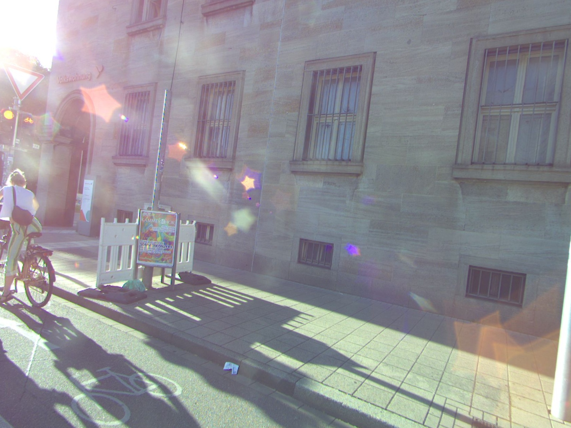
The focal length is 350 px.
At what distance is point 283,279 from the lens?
7.87m

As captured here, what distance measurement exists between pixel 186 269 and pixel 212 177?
3033mm

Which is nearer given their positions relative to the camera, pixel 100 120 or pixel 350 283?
pixel 350 283

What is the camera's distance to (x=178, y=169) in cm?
995

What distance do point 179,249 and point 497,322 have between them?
5456mm

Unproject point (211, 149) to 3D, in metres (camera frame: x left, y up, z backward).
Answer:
(1.94, 1.62, -9.29)

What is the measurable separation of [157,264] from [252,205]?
3.17 m

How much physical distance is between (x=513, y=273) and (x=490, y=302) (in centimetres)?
62

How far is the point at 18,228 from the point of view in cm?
463

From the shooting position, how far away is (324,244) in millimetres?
7542

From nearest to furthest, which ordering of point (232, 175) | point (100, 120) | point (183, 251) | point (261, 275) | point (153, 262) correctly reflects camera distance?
point (153, 262), point (183, 251), point (261, 275), point (232, 175), point (100, 120)

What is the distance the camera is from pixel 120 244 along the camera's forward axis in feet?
18.0

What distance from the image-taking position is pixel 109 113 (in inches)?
466

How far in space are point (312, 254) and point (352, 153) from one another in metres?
2.27

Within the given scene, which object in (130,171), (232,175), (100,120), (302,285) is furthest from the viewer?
(100,120)

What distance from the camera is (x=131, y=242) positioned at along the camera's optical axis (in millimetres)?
5674

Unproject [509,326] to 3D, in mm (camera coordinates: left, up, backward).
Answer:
(-3603, -1746, -5640)

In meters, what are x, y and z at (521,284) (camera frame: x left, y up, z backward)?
(-3.86, -1.11, -5.75)

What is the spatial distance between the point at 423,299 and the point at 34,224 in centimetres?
626

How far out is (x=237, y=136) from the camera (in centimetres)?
892

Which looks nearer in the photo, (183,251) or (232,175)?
(183,251)

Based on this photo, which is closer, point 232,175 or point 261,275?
point 261,275

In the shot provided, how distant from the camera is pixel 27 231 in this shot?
4663 mm
